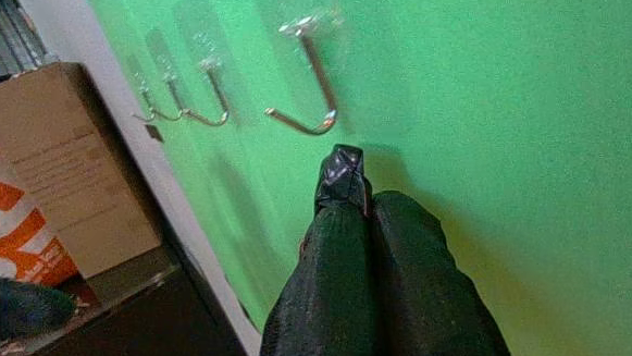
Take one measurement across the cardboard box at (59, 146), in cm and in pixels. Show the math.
Physical size ≈ 39.2 cm
Edge pixels: (21, 74), (120, 262)
Apparent size = √((120 - 21)² + (262 - 74)²) = 212 px
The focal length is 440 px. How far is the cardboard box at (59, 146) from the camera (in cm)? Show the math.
Depth = focal length × physical size / apparent size = 440 × 39.2 / 212 = 81.4 cm
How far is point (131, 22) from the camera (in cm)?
28.5
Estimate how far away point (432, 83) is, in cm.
8.4
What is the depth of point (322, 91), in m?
0.114
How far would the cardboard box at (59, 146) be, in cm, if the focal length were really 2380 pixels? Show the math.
Depth = focal length × physical size / apparent size = 2380 × 39.2 / 212 = 440.1 cm
